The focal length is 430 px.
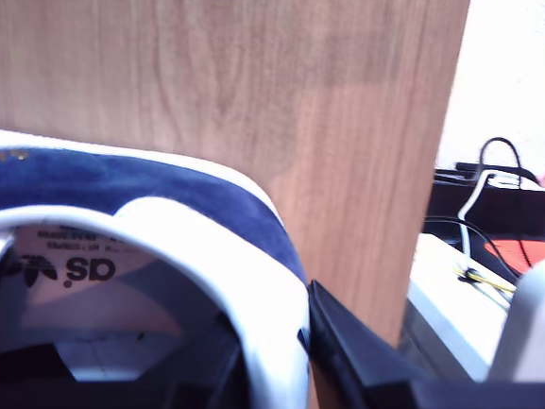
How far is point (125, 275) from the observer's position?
0.15m

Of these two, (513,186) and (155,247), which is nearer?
(155,247)

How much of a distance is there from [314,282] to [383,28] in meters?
0.10

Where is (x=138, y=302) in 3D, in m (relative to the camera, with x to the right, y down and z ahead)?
(-0.047, 0.034, 0.150)

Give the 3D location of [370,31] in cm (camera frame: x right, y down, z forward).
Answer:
(3.7, -6.6, 16.3)

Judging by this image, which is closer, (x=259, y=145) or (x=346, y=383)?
(x=346, y=383)

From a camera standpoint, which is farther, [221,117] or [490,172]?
[490,172]

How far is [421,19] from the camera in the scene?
164mm

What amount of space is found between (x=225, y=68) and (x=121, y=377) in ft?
0.38

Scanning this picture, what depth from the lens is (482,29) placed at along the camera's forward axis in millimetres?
942

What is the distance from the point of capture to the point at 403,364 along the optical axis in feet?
0.28

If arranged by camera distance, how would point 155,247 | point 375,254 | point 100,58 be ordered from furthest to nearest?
1. point 375,254
2. point 100,58
3. point 155,247

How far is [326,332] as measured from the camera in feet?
0.33

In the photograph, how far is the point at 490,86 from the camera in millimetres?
982

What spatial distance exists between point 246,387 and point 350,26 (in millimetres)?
130

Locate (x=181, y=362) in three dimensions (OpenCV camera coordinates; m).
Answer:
(-0.018, 0.031, 0.085)

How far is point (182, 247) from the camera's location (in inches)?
3.97

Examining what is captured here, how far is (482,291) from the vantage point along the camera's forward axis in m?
0.61

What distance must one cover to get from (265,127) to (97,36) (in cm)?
6.7

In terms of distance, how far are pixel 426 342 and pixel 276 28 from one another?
0.50m

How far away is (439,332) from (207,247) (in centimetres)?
50.7

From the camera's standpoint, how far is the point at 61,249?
0.464 ft

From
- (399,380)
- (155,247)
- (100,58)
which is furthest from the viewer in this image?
(100,58)
